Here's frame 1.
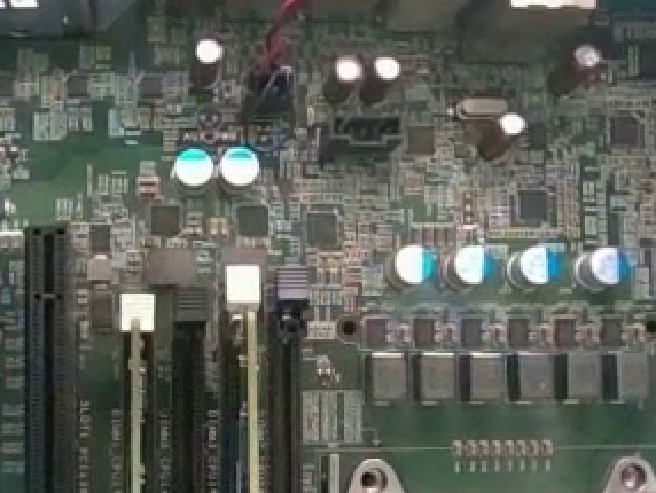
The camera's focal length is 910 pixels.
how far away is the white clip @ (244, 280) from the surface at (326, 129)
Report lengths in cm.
approx. 3.8 centimetres
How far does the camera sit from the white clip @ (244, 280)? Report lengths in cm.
approx. 17.5 centimetres
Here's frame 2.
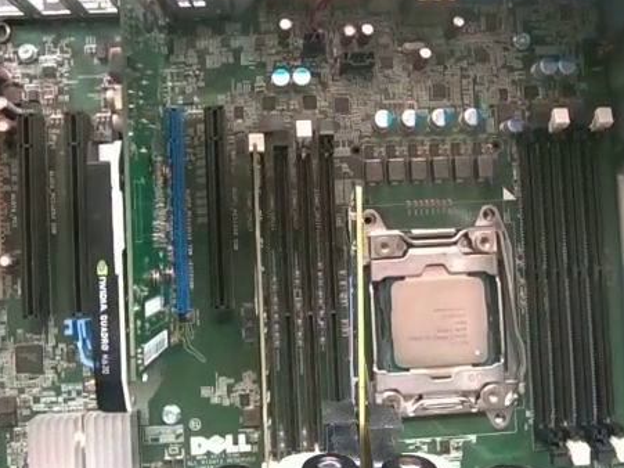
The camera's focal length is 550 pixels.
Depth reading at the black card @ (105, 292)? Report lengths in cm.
approx. 17.9 centimetres
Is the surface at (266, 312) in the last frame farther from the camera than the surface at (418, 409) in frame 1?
yes
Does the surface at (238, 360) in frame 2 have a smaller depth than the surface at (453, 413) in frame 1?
no
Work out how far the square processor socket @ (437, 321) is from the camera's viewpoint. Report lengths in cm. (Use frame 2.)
approx. 24.5 centimetres
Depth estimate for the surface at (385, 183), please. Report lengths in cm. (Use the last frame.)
approx. 25.1 centimetres
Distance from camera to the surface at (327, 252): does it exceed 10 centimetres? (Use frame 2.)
yes
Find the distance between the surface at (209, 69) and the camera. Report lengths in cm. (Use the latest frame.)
approx. 25.0 centimetres
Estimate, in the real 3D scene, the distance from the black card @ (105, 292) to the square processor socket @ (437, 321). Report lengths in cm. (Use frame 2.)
approx. 14.1 centimetres
